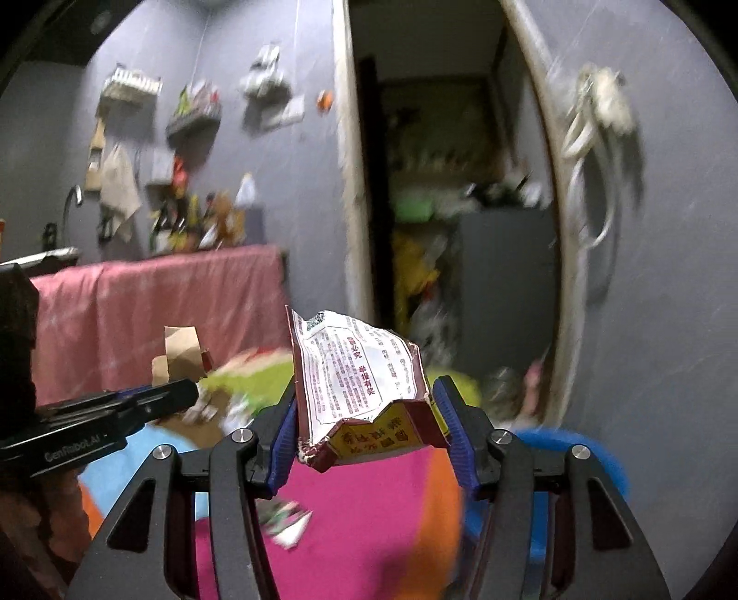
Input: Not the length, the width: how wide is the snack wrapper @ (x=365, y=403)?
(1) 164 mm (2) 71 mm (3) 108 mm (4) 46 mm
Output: (4) 46 mm
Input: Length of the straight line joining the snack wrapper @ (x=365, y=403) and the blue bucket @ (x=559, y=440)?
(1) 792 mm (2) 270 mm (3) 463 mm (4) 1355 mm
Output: (3) 463 mm
